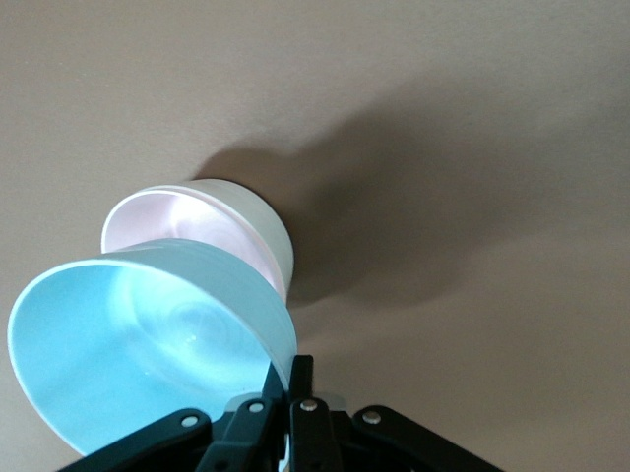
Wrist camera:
How much depth separates the point at column 257, row 384 from the point at column 492, row 364 in mm? 57 mm
Estimate the distance between the camera and the point at column 174, row 433. Report lengths in mm. 104 mm
From the viewpoint of this shot, is the point at column 49, row 163 under 100 mm away? True or false? False
Need depth of the point at column 254, row 91 from the camera. Report lengths in mm. 214 mm
please estimate depth for the point at column 461, row 312
Report lengths in mm. 235 mm
